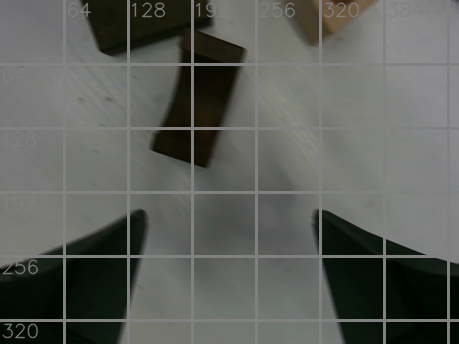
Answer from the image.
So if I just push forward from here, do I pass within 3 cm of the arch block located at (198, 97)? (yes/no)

no

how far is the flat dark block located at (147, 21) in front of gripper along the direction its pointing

6.5 cm

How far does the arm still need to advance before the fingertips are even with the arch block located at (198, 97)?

4.1 cm

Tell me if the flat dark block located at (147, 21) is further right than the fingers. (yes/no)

no

